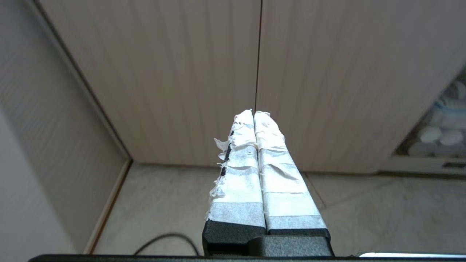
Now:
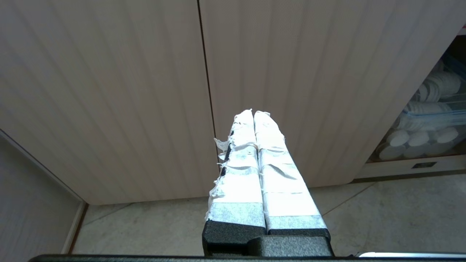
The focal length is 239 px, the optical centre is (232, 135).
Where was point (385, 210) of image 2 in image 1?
[407, 204]
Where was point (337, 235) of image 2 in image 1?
[356, 220]
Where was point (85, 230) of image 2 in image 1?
[128, 183]
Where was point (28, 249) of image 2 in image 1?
[88, 185]
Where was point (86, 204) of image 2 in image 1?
[131, 161]
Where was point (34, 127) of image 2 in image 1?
[109, 80]
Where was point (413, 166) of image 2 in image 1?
[443, 165]
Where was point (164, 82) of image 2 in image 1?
[222, 49]
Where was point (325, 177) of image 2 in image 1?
[351, 163]
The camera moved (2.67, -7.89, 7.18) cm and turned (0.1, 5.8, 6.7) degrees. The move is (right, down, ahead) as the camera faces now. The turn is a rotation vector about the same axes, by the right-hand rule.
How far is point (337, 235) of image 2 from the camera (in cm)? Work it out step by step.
Same point in image 1: (356, 220)
Lens distortion: small
Corrected for the turn = (356, 220) rotated by (-0.1, -5.8, -6.7) degrees = (335, 203)
Parallax in y = 203 − 235 = -32 px
Pixels from centre = 203 − 135 = 68 px
Depth = (focal length × move down − pixels from centre × move ahead) ÷ parallax = (239 × (-7.89) − 68 × 7.18) ÷ (-32) = (-1885.71 − 488.24) ÷ (-32) = -2373.95 ÷ (-32) = 74.2 cm
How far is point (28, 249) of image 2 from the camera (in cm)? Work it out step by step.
Same point in image 1: (88, 185)
Lens distortion: small
Corrected for the turn = (88, 185) rotated by (-0.1, -5.8, -6.7) degrees = (60, 208)
Parallax in y = 208 − 249 = -41 px
Pixels from centre = 208 − 135 = 73 px
Depth = (focal length × move down − pixels from centre × move ahead) ÷ parallax = (239 × (-7.89) − 73 × 7.18) ÷ (-41) = (-1885.71 − 524.14) ÷ (-41) = -2409.85 ÷ (-41) = 58.8 cm
